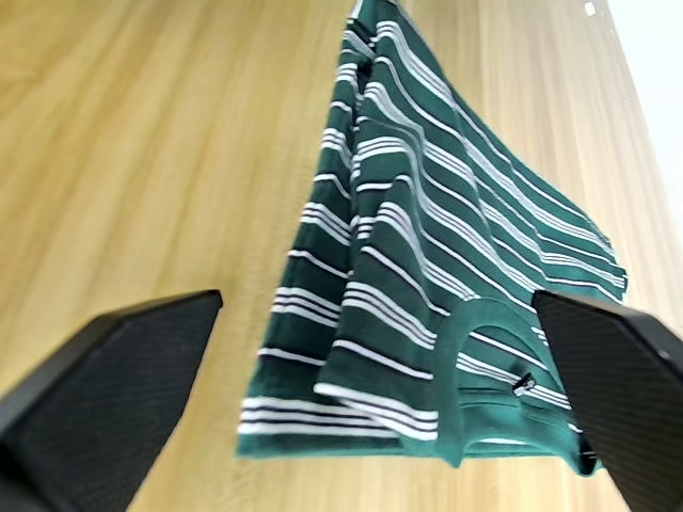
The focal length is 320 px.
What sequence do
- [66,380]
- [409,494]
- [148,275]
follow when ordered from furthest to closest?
[409,494] → [148,275] → [66,380]

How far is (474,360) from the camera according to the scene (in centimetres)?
18.5

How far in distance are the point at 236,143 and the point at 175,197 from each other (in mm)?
40

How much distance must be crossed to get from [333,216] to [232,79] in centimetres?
8.2

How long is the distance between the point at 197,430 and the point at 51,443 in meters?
0.07

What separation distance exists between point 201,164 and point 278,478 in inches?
5.21

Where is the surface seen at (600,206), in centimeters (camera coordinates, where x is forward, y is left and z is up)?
(41.1, -31.6, 8.6)

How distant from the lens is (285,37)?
0.18 metres

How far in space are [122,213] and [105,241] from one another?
0.039 feet

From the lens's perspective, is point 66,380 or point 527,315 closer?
point 66,380

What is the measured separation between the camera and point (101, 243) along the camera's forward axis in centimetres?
11.3

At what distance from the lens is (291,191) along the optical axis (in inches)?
6.23

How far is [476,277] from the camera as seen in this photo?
20.1 centimetres

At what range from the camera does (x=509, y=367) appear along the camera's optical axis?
0.20m

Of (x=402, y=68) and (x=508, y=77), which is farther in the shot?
(x=508, y=77)

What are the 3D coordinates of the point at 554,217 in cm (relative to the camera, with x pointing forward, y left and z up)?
(30.0, -18.8, 5.3)

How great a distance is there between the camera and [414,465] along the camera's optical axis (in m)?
0.16

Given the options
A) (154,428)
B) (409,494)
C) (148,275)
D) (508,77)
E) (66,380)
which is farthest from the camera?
(508,77)

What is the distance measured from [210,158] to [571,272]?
0.960 ft

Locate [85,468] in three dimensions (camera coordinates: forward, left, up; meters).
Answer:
(0.060, 0.050, -0.036)

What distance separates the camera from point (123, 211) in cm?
11.9

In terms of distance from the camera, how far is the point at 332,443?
0.436 ft
